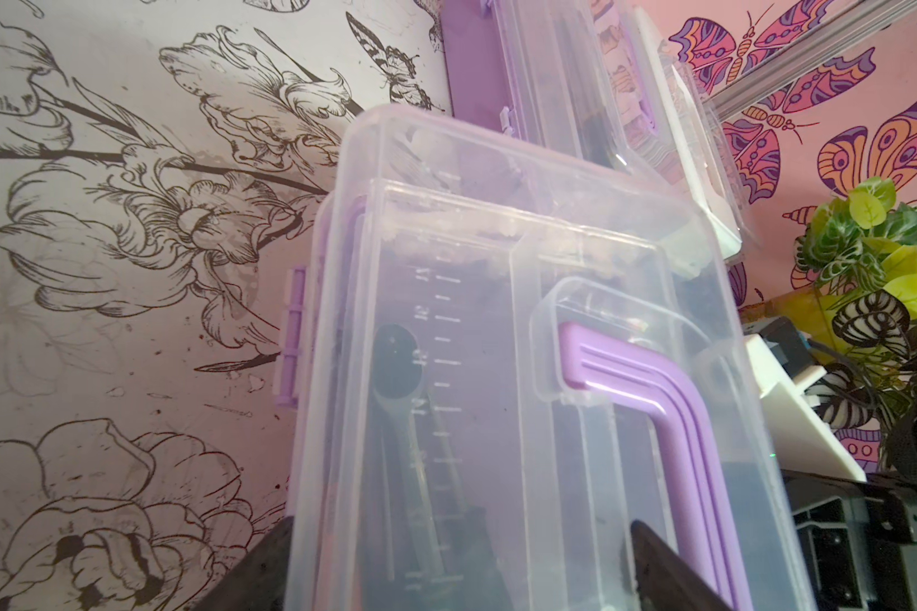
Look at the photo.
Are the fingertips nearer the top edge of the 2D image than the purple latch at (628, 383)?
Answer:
No.
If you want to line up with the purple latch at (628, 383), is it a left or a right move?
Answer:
Right.
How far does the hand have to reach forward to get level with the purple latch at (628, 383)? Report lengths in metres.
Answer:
~0.043 metres.
